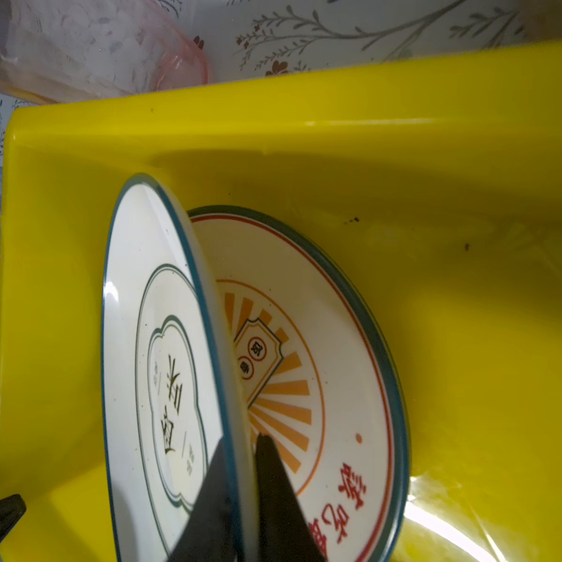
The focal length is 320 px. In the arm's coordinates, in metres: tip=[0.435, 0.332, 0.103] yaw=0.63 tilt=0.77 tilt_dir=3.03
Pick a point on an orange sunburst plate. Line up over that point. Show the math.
Orange sunburst plate: pixel (324, 389)
Going straight down, the gripper lands at: (323, 391)
Gap right in the picture ≈ 0.000 m
Gap up in the picture ≈ 0.001 m
Picture right, in the arm's axes = (cos(yaw), sin(yaw)) = (cos(0.63), sin(0.63)) = (0.808, 0.589)
Picture up, in the arm's axes = (-sin(yaw), cos(yaw)) = (-0.589, 0.808)
Move = gap right × picture right + gap up × picture up = 0.000 × (0.808, 0.589) + 0.001 × (-0.589, 0.808) = (-0.001, 0.001) m
Goal = tip + move = (0.435, 0.332) + (-0.001, 0.001) = (0.434, 0.333) m
Distance to move = √((-0.001)² + 0.001²) = 0.001 m
Lined up to begin with (within 0.02 m)? 0.001 < 0.02, so yes
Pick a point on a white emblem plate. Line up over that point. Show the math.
White emblem plate: pixel (153, 340)
Going straight down, the gripper lands at: (323, 391)
Gap right in the picture ≈ -0.081 m
Gap up in the picture ≈ 0.020 m
Picture right, in the arm's axes = (cos(yaw), sin(yaw)) = (cos(0.63), sin(0.63)) = (0.808, 0.589)
Picture up, in the arm's axes = (-sin(yaw), cos(yaw)) = (-0.589, 0.808)
Move = gap right × picture right + gap up × picture up = -0.081 × (0.808, 0.589) + 0.020 × (-0.589, 0.808) = (-0.077, -0.032) m
Goal = tip + move = (0.435, 0.332) + (-0.077, -0.032) = (0.358, 0.300) m
Distance to move = √((-0.077)² + (-0.032)²) = 0.083 m
Lined up to begin with (within 0.02 m)? 0.083 ≥ 0.02, so no
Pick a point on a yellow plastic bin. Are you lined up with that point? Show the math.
Yellow plastic bin: pixel (495, 146)
Going straight down, the gripper lands at: (323, 391)
Gap right in the picture ≈ 0.061 m
Gap up in the picture ≈ 0.072 m
Picture right, in the arm's axes = (cos(yaw), sin(yaw)) = (cos(0.63), sin(0.63)) = (0.808, 0.589)
Picture up, in the arm's axes = (-sin(yaw), cos(yaw)) = (-0.589, 0.808)
Move = gap right × picture right + gap up × picture up = 0.061 × (0.808, 0.589) + 0.072 × (-0.589, 0.808) = (0.007, 0.094) m
Goal = tip + move = (0.435, 0.332) + (0.007, 0.094) = (0.442, 0.426) m
Distance to move = √(0.007² + 0.094²) = 0.094 m
Lined up (within 0.02 m)? 0.094 ≥ 0.02, so no
